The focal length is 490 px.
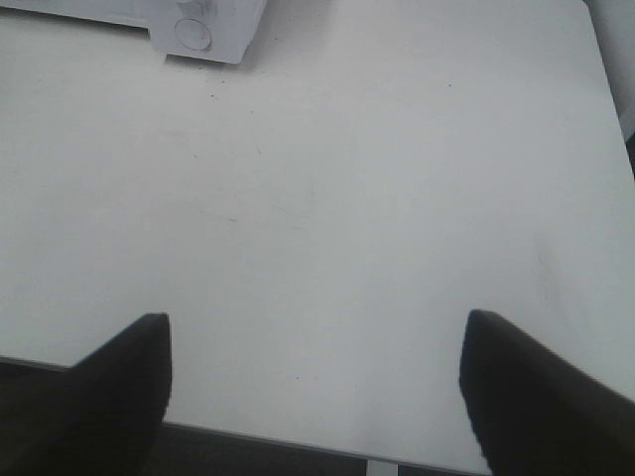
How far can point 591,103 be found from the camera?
51.9 centimetres

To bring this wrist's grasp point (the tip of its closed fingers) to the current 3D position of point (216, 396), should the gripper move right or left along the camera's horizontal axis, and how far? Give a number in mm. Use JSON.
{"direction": "left", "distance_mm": 68}

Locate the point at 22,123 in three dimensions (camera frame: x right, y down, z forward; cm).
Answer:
(-27.7, -8.9, 47.0)

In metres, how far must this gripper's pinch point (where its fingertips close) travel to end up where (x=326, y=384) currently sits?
0.235

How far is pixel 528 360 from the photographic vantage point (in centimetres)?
9.2

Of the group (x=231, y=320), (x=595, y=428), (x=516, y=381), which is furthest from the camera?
(x=231, y=320)

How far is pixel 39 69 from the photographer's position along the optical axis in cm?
50.9

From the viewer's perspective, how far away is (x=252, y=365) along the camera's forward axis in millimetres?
346

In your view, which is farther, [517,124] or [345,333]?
[517,124]

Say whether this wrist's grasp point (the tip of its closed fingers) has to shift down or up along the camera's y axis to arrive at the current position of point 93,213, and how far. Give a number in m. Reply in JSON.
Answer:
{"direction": "up", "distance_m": 0.035}

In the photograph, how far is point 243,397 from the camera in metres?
0.335

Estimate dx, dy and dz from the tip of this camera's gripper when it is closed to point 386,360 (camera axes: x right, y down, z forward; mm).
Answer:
(49, 70, 231)

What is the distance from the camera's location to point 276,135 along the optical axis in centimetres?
47.2

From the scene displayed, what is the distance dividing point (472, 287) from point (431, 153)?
0.462 feet

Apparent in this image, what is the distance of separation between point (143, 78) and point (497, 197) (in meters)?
0.365

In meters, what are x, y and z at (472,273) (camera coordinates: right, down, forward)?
(0.124, 0.044, 0.396)

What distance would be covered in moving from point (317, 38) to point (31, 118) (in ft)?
0.996

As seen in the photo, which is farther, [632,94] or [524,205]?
[632,94]

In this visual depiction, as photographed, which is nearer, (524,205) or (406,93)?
(524,205)

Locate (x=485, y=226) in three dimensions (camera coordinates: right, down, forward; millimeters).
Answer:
(144, 7, 423)

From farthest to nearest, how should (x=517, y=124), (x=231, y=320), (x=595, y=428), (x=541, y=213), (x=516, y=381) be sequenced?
(x=517, y=124), (x=541, y=213), (x=231, y=320), (x=516, y=381), (x=595, y=428)

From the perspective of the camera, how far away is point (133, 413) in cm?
9.5

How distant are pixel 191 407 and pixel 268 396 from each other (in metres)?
0.051

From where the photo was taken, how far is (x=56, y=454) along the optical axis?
0.068m

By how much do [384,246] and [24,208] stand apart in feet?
0.990

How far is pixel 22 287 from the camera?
14.89 inches

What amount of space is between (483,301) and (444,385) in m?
0.075
